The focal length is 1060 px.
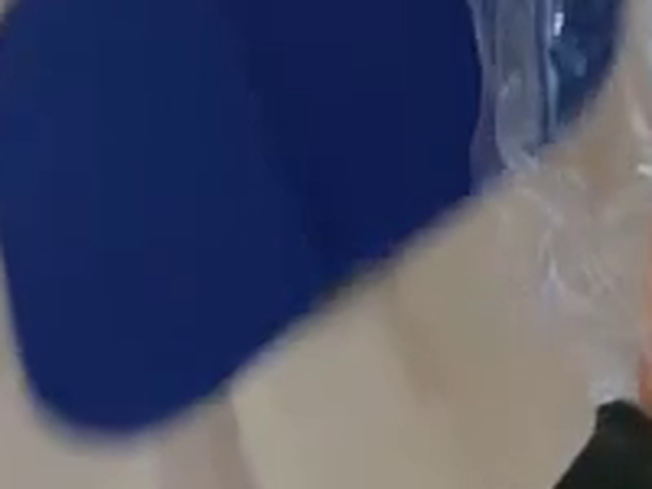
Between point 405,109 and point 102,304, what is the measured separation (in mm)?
99

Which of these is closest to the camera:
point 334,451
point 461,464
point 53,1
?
point 461,464

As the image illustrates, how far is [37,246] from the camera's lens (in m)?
0.32

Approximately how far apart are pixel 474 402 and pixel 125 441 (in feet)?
0.32

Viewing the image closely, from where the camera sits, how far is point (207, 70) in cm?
30.3

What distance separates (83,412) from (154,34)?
112 millimetres

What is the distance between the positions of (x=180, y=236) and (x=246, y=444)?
0.06 metres

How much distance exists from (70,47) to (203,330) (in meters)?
0.13

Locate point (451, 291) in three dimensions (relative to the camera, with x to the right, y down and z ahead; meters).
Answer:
(0.027, 0.010, 0.224)

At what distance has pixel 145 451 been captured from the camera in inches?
10.39

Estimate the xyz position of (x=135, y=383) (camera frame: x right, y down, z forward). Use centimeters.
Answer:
(-4.5, 3.4, 27.5)

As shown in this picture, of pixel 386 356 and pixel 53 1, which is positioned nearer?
pixel 386 356

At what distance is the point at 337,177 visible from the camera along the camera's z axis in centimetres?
25.6

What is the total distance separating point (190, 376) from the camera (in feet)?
0.86

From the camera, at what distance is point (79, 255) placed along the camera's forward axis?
0.31 meters

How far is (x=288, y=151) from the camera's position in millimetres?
271

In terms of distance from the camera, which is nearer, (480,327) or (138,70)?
(480,327)

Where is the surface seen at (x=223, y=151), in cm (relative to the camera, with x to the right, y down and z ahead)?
(-2.5, -2.4, 28.6)

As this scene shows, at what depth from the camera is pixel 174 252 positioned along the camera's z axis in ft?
0.93

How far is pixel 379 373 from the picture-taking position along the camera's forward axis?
228 millimetres

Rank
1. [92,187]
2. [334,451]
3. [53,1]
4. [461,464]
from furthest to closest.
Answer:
[53,1] > [92,187] > [334,451] > [461,464]

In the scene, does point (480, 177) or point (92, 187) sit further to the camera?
point (92, 187)

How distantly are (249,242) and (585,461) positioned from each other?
184 mm
